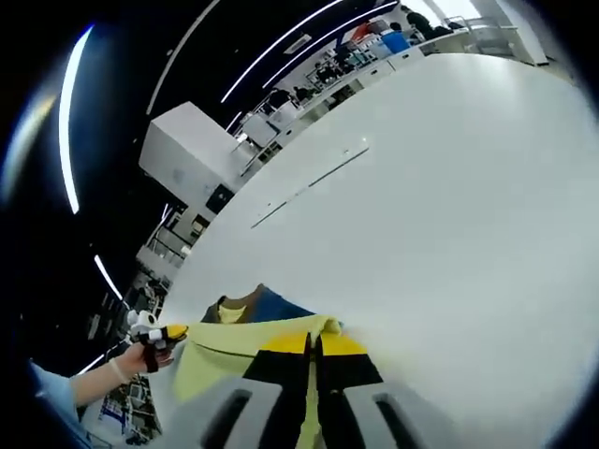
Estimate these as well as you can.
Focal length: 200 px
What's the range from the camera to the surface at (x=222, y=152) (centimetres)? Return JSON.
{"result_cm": 256.9}
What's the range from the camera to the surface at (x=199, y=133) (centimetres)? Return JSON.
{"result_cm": 234.8}
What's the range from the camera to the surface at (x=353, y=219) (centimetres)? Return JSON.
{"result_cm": 18.8}
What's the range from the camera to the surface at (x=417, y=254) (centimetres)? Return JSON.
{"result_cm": 11.6}
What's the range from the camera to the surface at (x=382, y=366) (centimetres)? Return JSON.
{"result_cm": 8.9}
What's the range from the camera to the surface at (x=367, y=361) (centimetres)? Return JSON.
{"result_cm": 7.4}
